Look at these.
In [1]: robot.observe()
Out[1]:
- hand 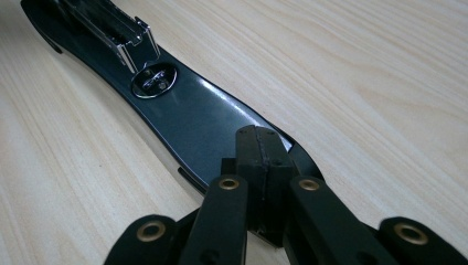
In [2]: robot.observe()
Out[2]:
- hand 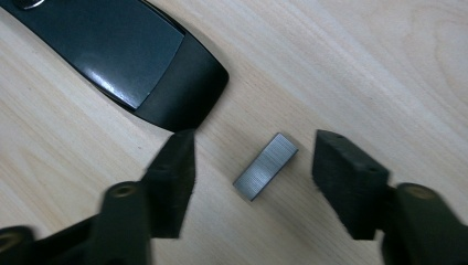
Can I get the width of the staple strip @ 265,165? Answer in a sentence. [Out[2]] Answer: A grasp on the staple strip @ 265,165 requires a jaw opening of about 0.5 inches.
